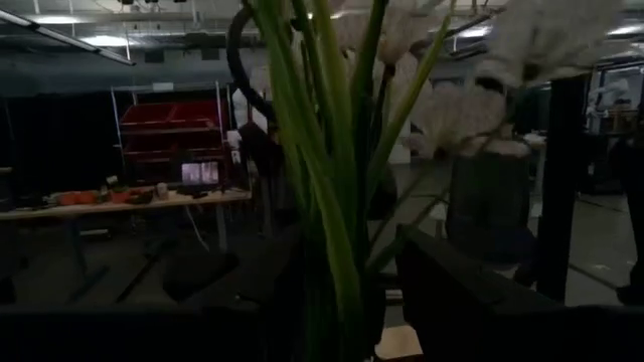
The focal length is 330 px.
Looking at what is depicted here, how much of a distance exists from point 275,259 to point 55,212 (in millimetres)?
2952

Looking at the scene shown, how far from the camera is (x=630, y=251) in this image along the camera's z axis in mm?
2933

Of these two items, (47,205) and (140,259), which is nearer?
(47,205)

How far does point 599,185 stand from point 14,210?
637.1cm

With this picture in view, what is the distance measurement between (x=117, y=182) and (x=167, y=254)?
937 millimetres

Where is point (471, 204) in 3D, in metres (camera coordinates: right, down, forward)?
(0.975, 0.136, 2.148)

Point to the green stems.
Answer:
[337,201]

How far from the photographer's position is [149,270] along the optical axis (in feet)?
9.899

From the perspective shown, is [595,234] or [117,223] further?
[117,223]

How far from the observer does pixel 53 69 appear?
3.727 m

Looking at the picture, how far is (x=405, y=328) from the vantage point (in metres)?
0.718

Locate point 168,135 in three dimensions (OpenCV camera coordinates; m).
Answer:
(-1.761, -0.553, 3.669)

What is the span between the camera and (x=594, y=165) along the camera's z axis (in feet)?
14.487

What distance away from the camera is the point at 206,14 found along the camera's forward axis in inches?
150.60

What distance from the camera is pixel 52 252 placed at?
339.1 centimetres

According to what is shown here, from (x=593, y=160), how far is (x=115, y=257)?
6046 millimetres

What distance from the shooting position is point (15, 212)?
234.8 cm

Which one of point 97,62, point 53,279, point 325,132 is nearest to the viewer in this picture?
point 325,132
